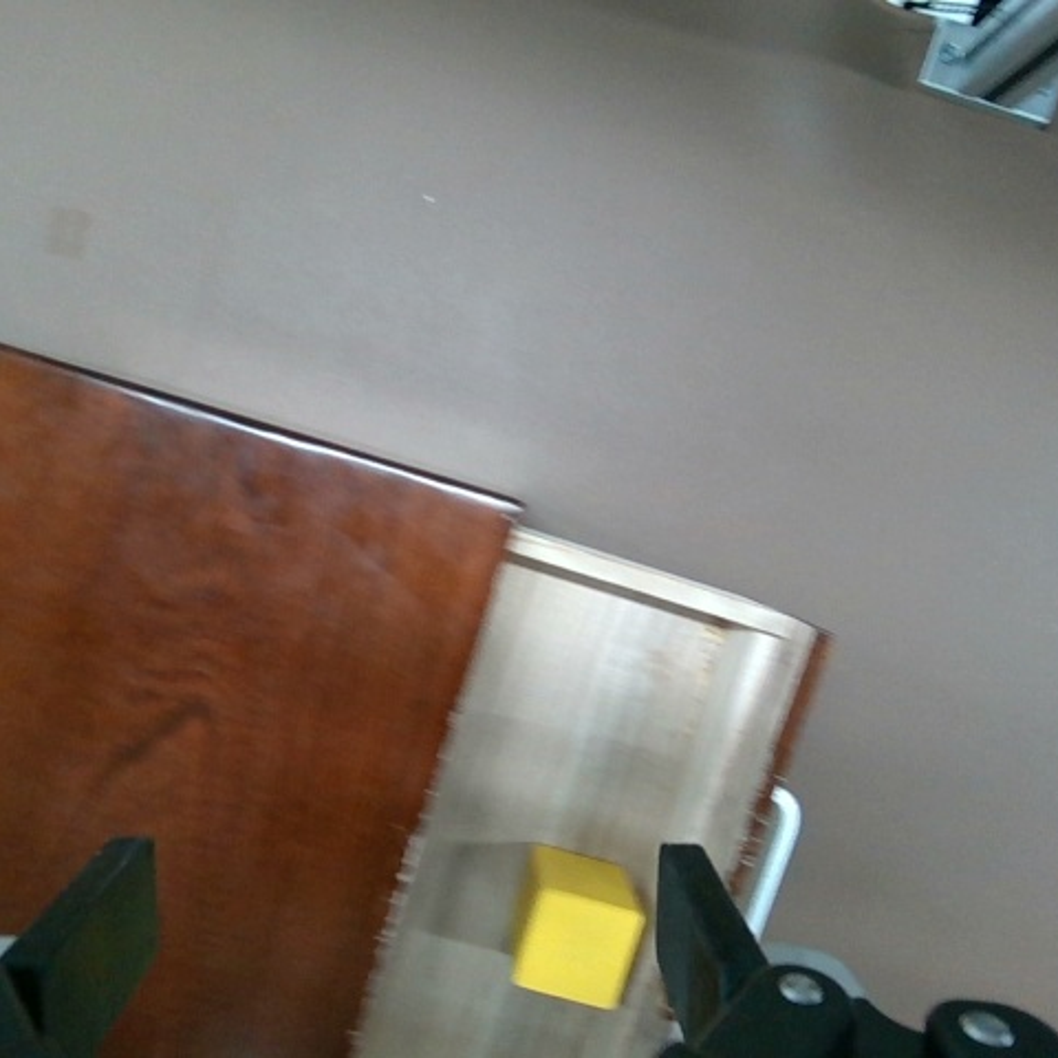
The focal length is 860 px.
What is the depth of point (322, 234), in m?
0.531
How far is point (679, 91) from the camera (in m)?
0.517
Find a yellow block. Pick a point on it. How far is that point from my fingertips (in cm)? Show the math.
Where the fingertips would meet: at (409, 861), depth: about 16.4 cm
Yellow block: at (580, 920), depth: about 38.5 cm
Forward = object depth - fingertip depth = 38.5 - 16.4 = 22.1 cm
Right of the fingertips: about 6.4 cm
Down from the fingertips: about 11.1 cm
Distance = sqrt(forward^2 + right^2 + down^2) = sqrt(22.1^2 + 6.4^2 + 11.1^2) = 25.5 cm
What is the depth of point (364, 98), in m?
0.523
